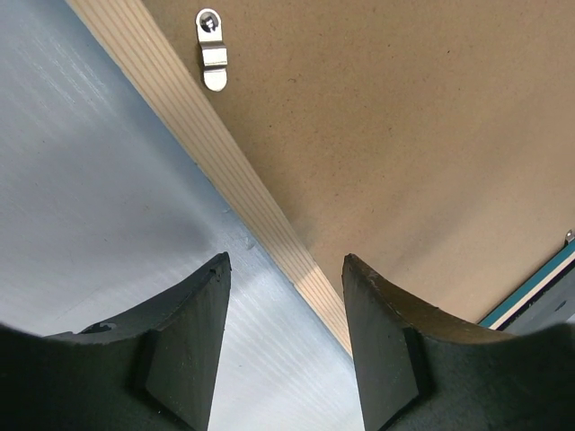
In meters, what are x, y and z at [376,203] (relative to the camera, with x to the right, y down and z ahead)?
(0.044, -0.009, 0.180)

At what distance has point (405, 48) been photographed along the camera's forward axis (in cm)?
14.4

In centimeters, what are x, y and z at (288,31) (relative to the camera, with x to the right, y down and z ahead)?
(-0.1, -6.4, 11.9)

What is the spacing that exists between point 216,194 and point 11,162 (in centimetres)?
6.6

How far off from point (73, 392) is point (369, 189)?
148 mm

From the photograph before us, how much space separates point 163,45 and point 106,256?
0.265 ft

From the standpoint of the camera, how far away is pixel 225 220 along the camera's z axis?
0.497 feet

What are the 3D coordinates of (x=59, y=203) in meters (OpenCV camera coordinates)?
(-0.078, -0.006, 0.117)

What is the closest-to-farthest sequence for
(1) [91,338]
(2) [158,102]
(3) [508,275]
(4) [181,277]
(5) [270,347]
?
1. (1) [91,338]
2. (2) [158,102]
3. (4) [181,277]
4. (5) [270,347]
5. (3) [508,275]

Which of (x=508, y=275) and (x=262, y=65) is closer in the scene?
(x=262, y=65)

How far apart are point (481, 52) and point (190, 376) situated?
18.1 cm

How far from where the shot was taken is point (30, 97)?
0.100 m

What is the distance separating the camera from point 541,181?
0.251m

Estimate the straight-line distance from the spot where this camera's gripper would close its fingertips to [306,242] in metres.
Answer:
0.024

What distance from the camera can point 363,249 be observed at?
192 millimetres

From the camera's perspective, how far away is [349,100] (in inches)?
5.64

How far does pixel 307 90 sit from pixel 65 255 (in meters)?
0.108

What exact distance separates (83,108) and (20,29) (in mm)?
23

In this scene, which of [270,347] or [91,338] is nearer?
[91,338]

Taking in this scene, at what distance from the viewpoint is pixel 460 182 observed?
20.5cm

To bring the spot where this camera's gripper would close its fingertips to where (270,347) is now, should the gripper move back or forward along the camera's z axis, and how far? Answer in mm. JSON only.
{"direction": "forward", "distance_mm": 59}

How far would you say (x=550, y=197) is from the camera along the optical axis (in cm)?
27.1

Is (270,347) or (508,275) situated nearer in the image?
(270,347)

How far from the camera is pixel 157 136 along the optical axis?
122mm

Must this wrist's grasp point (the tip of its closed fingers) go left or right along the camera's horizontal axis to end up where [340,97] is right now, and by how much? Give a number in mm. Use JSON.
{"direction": "right", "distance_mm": 21}

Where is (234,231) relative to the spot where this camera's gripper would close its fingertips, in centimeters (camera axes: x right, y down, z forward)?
(-2.3, -1.3, 0.7)

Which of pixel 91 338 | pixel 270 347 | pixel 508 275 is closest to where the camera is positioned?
pixel 91 338
